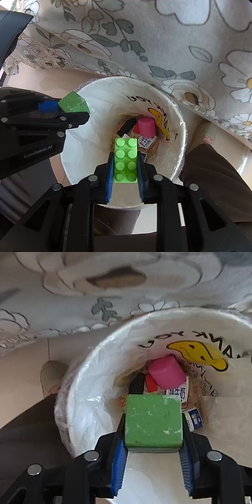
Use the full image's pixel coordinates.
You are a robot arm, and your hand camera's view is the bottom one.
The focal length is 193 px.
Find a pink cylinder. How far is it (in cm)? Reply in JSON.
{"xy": [166, 371], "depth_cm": 38.9}
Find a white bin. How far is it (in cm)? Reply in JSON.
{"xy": [231, 430], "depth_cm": 27.2}
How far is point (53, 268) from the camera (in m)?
0.07
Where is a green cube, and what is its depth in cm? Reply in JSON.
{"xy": [152, 421], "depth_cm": 9.4}
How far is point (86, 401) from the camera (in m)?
0.19
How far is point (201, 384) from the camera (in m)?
0.37
